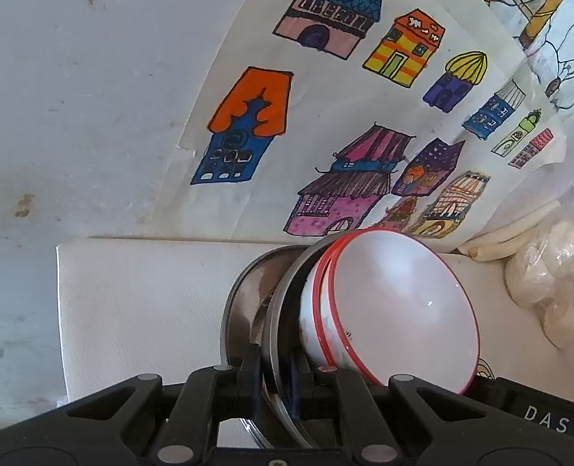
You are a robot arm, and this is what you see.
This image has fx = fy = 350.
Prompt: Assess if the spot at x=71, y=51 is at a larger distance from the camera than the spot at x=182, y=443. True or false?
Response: true

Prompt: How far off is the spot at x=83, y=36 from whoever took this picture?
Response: 11.0 centimeters

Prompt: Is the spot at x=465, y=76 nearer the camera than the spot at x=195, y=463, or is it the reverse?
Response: the spot at x=195, y=463

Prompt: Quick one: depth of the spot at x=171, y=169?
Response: 18.5 centimeters

